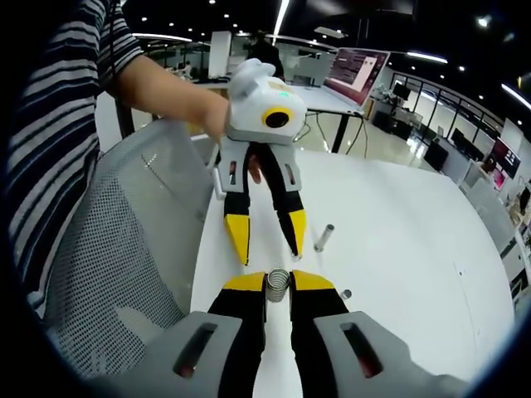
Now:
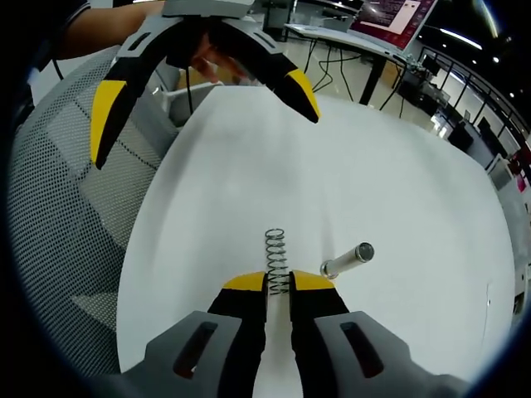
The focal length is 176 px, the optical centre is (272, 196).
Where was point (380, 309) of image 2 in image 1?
[351, 268]
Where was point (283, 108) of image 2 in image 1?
hidden
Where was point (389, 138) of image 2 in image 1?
[351, 176]
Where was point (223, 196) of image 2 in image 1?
[257, 218]
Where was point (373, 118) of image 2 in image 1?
[340, 162]
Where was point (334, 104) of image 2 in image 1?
[313, 157]
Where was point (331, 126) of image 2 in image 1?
[311, 174]
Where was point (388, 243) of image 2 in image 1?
[350, 235]
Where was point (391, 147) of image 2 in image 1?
[352, 182]
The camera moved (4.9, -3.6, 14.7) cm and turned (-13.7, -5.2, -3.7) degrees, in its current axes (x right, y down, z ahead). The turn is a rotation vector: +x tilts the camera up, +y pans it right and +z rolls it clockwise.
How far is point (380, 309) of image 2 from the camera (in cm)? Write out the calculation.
Match in image 1: (351, 268)
Lens distortion: too large to triangulate
Depth ≈ 11.1 cm
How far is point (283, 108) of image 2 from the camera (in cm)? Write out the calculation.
Match in image 1: hidden, so can't triangulate
Depth ≈ 27.1 cm
